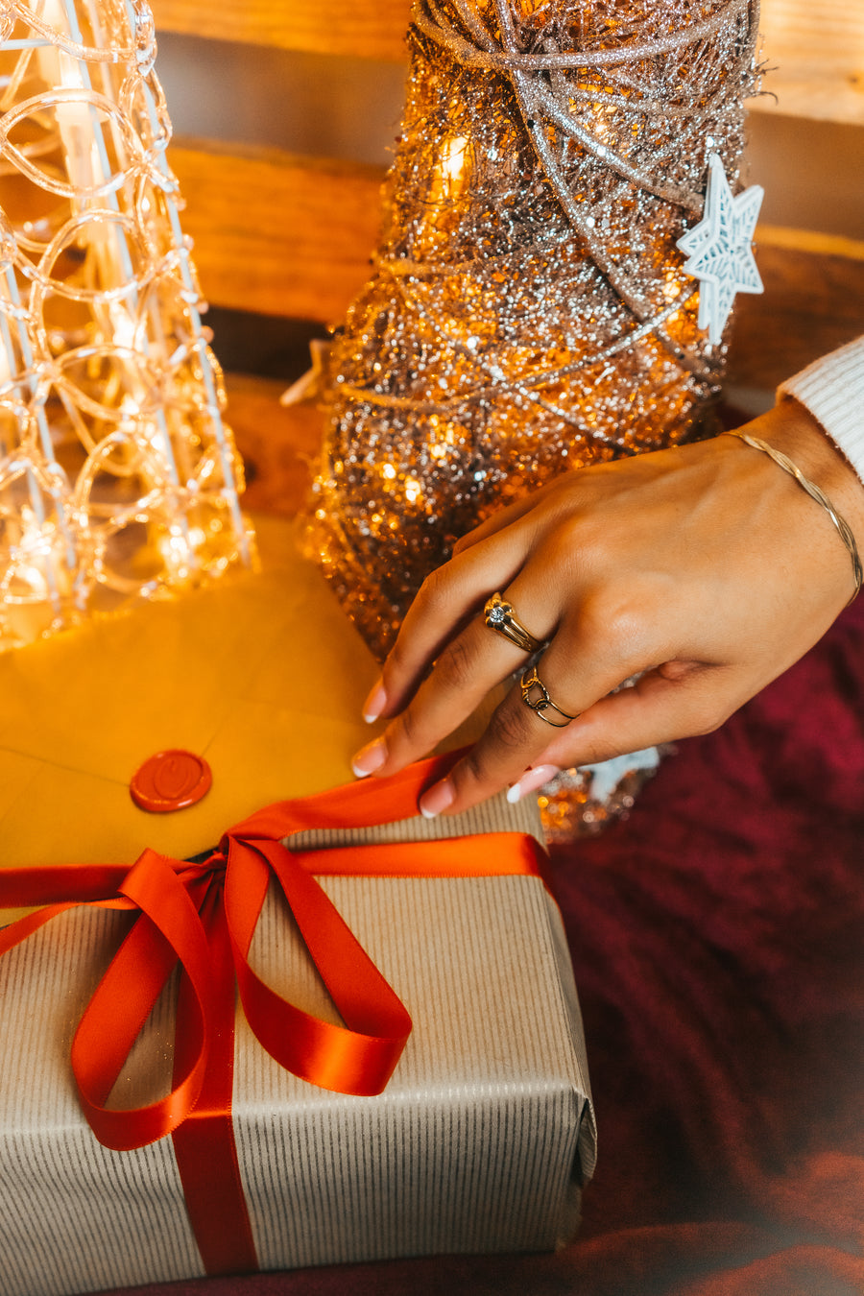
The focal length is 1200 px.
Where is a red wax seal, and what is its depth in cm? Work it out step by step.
Location: (170, 781)
Edge pixels: (131, 793), (208, 769)
Span in the image = √((208 - 131)² + (793 - 769)²) = 81 px
True span ≈ 2.6 cm
Distance = focal length × true span / span in the image = 1200 × 2.6 / 81 = 38.5 cm
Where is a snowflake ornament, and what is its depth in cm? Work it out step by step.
Location: (723, 249)
Edge pixels: (714, 343), (715, 153)
Span in the image = √((715 - 714)² + (343 - 153)²) = 190 px
True span ≈ 5.9 cm
Distance = focal length × true span / span in the image = 1200 × 5.9 / 190 = 37.3 cm
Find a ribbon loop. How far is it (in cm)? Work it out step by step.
Location: (136, 1000)
Edge pixels: (121, 1148), (167, 861)
Span in the image = √((167 - 121)² + (1148 - 861)²) = 291 px
True span ≈ 8.0 cm
Distance = focal length × true span / span in the image = 1200 × 8.0 / 291 = 33.0 cm
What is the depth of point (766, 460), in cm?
36.2
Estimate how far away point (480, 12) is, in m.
0.341
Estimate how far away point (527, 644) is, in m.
0.345
